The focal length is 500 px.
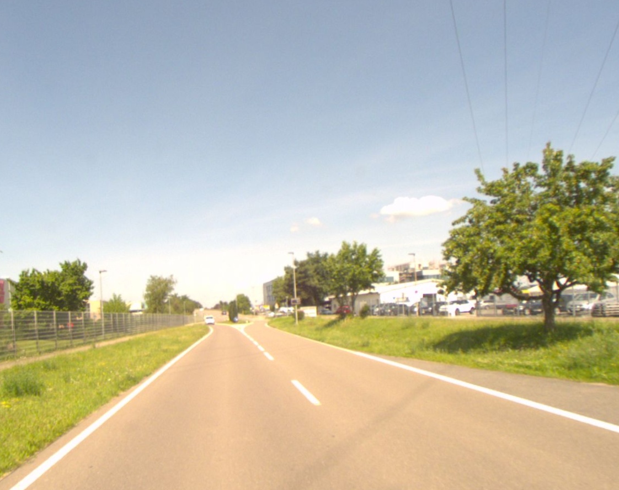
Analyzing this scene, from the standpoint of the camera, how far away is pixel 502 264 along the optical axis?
15.6 meters

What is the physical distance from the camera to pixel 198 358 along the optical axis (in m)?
18.3

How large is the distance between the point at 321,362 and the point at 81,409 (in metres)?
9.58

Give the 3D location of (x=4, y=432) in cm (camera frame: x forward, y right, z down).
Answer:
(640, -447, 270)

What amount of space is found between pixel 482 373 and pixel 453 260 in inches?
150

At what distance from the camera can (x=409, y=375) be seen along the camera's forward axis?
42.3 ft

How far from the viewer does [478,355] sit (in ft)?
55.5

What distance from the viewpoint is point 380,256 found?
136ft

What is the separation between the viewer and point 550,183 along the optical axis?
53.9 ft

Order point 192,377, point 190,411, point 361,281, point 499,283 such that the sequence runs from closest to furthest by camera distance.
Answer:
point 190,411, point 192,377, point 499,283, point 361,281

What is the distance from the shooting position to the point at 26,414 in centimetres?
765

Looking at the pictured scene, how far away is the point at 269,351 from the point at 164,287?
191 ft

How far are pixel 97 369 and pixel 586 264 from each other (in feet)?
45.7

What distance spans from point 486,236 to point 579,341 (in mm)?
4014

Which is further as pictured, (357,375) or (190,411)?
(357,375)

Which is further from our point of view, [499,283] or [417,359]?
[417,359]

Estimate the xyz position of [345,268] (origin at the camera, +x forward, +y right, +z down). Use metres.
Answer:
(40.94, 2.36, 2.00)

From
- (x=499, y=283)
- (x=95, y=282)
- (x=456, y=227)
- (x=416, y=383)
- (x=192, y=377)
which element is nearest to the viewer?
(x=416, y=383)

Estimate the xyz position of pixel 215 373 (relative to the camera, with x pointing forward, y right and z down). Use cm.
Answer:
(1380, -278, 367)

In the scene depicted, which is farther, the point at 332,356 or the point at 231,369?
the point at 332,356

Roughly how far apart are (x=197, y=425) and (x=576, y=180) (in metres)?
14.6

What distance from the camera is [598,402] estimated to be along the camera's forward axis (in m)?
9.18

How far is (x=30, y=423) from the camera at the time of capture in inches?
277
